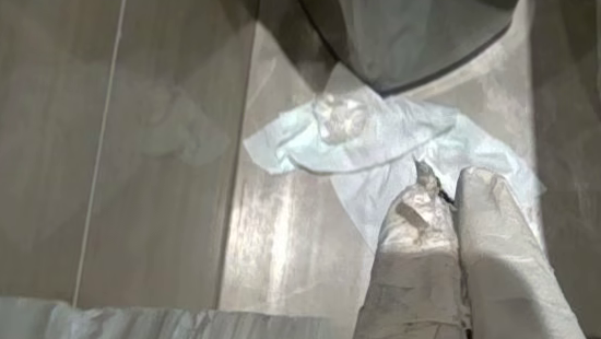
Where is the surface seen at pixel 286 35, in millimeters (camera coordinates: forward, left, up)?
(738, 12, 133)

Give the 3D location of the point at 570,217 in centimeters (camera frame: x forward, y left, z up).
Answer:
(66.7, -26.1, -4.5)

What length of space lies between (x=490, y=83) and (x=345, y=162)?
0.166 meters

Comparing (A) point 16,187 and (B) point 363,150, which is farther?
(B) point 363,150

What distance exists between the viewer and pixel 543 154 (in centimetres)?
68.5

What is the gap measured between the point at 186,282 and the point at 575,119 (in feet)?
1.324

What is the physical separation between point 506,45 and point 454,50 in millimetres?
100

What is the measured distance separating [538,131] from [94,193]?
0.441 m

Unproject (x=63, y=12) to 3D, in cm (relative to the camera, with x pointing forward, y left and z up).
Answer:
(37.9, 11.6, 7.7)

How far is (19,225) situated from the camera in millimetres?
358

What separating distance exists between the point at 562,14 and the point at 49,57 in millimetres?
533

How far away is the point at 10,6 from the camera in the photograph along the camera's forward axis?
1.087 ft

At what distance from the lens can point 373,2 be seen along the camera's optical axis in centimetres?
51.2

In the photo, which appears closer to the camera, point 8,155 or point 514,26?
point 8,155

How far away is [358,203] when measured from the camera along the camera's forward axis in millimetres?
684

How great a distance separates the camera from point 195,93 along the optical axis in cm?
58.4

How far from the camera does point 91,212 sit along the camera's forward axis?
0.433 m

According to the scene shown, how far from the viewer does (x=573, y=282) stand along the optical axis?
64.9cm

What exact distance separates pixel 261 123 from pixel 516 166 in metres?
0.253

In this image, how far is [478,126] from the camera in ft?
2.278
